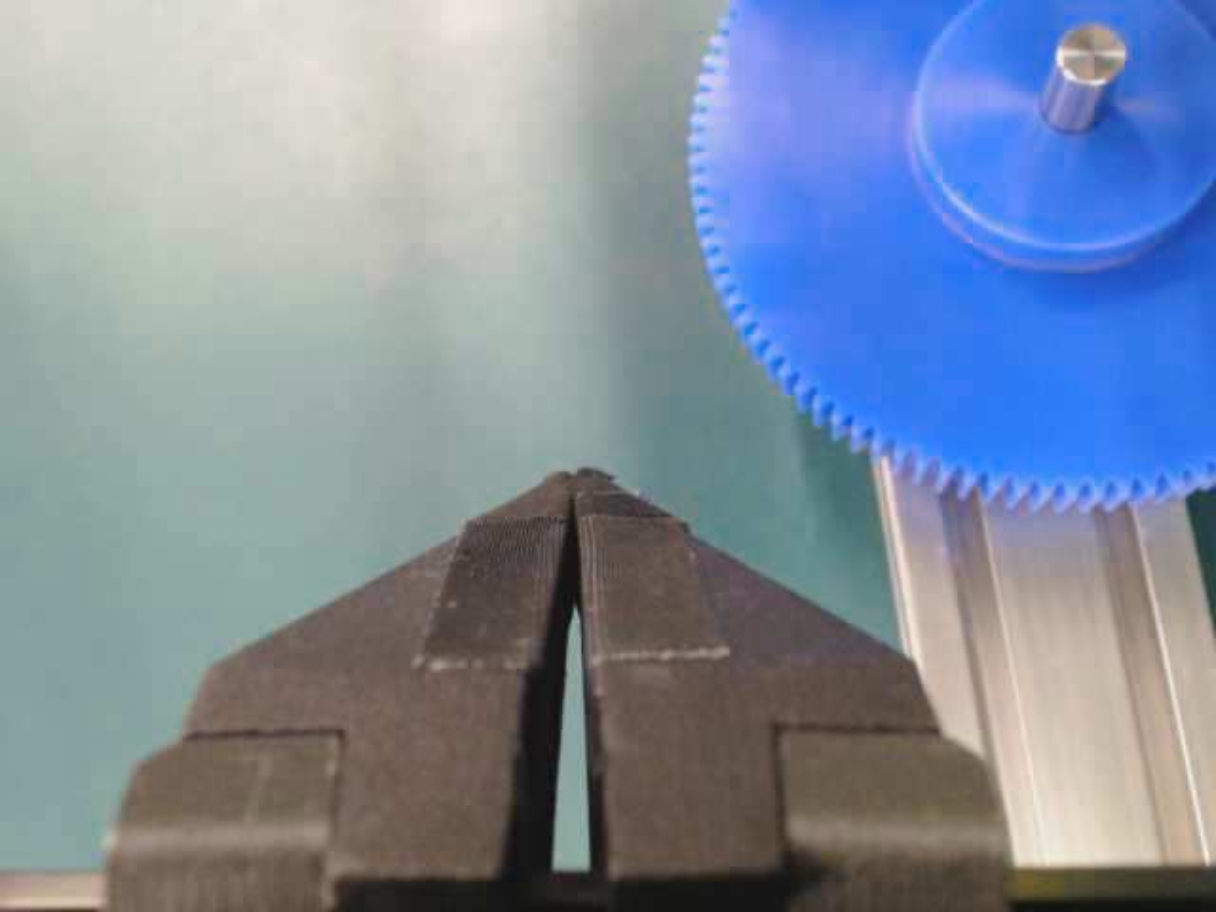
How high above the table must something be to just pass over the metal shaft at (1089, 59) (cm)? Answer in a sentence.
The top of the metal shaft at (1089, 59) is 8 centimetres above the table.
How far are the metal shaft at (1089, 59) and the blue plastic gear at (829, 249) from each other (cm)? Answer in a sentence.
The segment joining the metal shaft at (1089, 59) and the blue plastic gear at (829, 249) has a length of 6 centimetres.
